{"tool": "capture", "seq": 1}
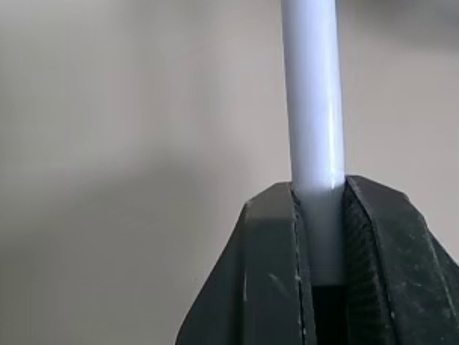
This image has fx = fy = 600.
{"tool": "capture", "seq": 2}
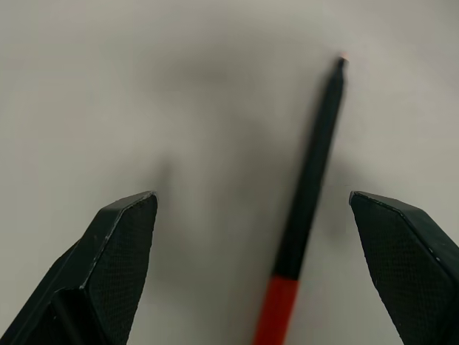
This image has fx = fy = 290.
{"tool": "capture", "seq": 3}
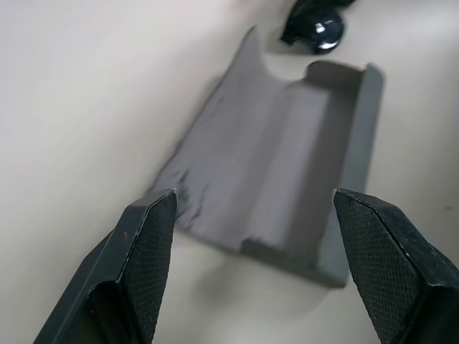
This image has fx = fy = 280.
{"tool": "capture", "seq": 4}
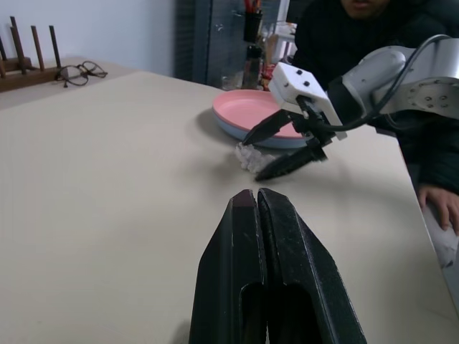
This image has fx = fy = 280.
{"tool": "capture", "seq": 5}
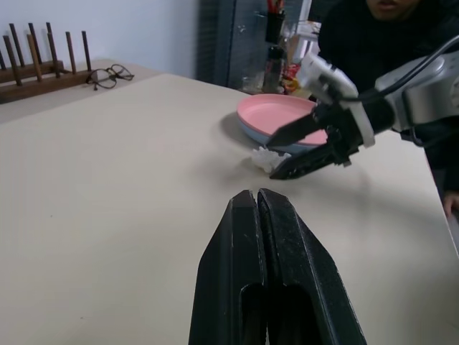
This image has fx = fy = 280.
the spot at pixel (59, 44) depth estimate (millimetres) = 624
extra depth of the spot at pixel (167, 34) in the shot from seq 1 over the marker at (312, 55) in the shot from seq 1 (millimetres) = 73
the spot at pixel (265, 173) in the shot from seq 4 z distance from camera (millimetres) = 336
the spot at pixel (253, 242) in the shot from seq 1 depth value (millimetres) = 75
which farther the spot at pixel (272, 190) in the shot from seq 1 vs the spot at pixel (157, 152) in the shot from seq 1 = spot at pixel (157, 152) in the shot from seq 1
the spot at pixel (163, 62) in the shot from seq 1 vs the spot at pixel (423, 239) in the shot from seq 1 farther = spot at pixel (163, 62) in the shot from seq 1
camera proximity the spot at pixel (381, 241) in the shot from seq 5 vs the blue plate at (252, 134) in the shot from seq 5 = spot at pixel (381, 241) in the shot from seq 5
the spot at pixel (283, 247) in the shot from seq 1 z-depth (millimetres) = 74
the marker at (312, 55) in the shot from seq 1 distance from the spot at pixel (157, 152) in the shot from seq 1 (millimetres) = 70
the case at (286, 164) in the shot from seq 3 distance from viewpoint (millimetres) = 190
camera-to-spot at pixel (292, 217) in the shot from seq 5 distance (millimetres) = 75
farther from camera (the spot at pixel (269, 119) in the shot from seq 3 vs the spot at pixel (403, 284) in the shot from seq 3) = spot at pixel (269, 119) in the shot from seq 3
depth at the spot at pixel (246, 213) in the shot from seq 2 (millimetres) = 119
